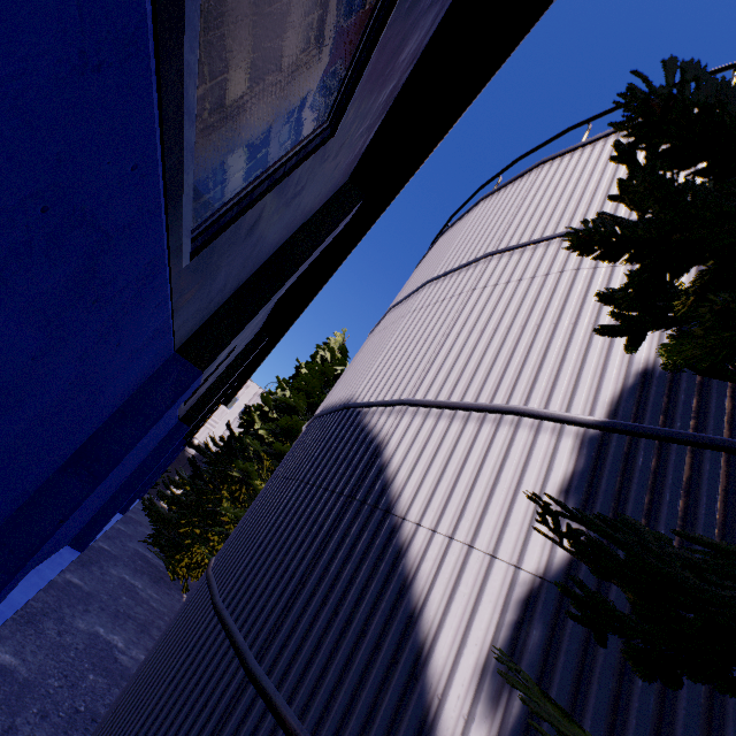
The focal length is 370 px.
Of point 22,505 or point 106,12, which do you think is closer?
point 106,12

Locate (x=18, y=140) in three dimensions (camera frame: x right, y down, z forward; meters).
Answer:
(-1.21, -0.79, 1.27)

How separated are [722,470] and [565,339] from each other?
5.73ft

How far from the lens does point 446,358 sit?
4863 millimetres

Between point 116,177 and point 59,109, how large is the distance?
514mm

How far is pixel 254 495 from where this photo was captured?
1752 centimetres

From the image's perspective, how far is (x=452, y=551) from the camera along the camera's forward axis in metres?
3.02

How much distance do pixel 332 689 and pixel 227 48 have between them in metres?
4.34

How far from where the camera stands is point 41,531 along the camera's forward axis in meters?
4.42

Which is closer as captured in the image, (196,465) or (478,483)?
(478,483)

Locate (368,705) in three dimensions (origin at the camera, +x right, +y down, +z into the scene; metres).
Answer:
(0.00, 2.40, 2.61)

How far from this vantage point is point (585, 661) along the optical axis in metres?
2.22

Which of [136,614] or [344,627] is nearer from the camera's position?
[344,627]

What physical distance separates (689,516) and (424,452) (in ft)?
7.03

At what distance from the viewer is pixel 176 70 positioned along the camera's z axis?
5.41ft

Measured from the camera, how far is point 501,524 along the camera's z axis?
2.97 m

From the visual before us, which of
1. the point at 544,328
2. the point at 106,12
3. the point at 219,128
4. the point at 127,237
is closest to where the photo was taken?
the point at 106,12

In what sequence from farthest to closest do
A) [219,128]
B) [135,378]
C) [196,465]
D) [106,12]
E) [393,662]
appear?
[196,465], [135,378], [393,662], [219,128], [106,12]

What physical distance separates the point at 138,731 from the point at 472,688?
154 inches

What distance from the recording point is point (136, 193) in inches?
80.0

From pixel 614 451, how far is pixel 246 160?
3.96m

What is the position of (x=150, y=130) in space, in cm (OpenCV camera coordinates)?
(-105, -115, 178)

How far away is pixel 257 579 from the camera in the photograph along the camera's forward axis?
4.34m
